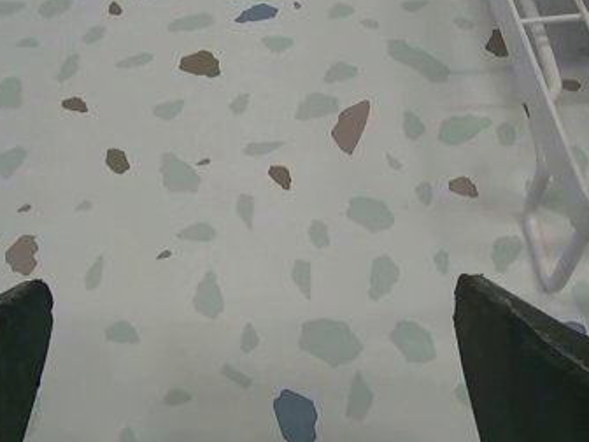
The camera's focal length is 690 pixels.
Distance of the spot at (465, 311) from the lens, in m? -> About 0.145 m.
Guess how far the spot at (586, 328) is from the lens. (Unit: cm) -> About 22.0 cm.
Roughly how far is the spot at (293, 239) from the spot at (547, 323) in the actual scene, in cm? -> About 13.7 cm.
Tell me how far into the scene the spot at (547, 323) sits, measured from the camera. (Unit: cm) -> About 11.4 cm.
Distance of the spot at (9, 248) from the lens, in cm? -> About 25.0 cm.
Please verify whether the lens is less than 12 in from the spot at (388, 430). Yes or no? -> Yes.
